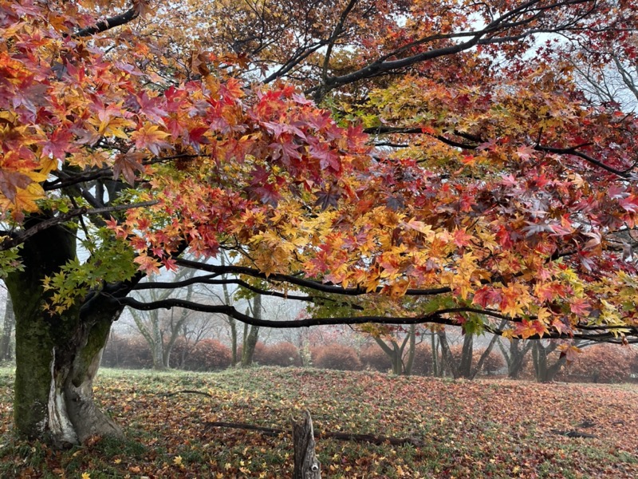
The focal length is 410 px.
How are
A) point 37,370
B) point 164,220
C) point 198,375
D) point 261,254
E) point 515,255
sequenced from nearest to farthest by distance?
1. point 515,255
2. point 261,254
3. point 164,220
4. point 37,370
5. point 198,375

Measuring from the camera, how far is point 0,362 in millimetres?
19734

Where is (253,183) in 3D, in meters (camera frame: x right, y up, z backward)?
(-0.37, 0.32, -2.29)

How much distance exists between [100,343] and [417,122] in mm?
5821

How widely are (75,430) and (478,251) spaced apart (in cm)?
620

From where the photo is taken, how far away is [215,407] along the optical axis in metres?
9.09

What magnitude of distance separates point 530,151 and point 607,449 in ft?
27.6

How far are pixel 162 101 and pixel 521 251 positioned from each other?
2.40m

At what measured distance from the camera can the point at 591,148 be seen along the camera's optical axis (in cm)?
501

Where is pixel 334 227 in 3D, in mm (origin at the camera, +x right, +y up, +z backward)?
(122, 91, -3209)

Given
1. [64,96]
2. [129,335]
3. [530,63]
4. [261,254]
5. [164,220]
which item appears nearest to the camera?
[64,96]

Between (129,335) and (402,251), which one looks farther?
(129,335)

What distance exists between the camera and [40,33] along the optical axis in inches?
88.4

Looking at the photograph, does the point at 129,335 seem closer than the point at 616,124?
No

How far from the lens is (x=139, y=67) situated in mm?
4602

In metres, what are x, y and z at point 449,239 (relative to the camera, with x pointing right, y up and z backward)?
(0.76, 0.00, -2.38)

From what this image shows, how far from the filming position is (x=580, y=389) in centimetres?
1590

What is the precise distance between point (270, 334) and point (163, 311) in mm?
10805

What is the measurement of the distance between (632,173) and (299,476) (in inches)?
174

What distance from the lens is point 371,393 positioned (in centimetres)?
1229

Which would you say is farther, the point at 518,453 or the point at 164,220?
the point at 518,453

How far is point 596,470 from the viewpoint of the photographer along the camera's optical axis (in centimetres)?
730

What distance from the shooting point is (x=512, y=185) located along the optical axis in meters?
2.60
